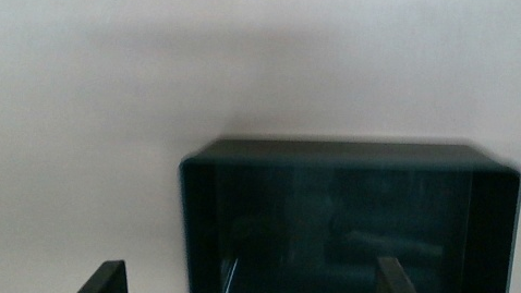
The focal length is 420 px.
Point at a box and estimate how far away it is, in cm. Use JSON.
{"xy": [292, 219], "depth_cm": 50.3}
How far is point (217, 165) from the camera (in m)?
0.502
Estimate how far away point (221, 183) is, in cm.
50.5
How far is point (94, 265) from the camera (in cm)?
57.0
